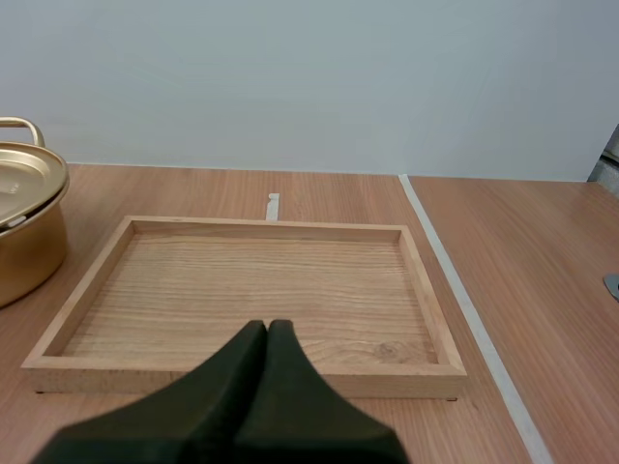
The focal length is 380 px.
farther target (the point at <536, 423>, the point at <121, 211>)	The point at <121, 211>
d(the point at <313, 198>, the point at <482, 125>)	23 cm
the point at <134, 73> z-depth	41 cm
